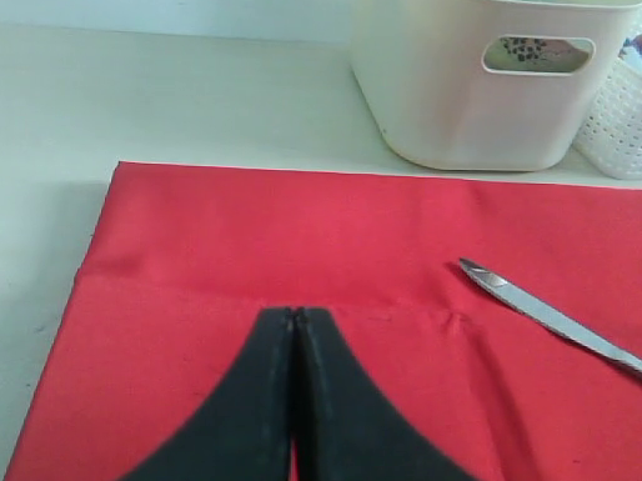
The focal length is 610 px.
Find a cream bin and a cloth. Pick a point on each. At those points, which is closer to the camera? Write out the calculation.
Cream bin: pixel (459, 80), depth ≈ 44.0 cm
Cloth: pixel (269, 242), depth ≈ 38.1 cm
Compare the depths: 38.1 < 44.0
Closer to the camera: cloth
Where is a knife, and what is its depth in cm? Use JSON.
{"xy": [576, 330], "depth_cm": 34.9}
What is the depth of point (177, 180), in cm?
42.1
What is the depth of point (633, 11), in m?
0.422
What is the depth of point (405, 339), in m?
0.331
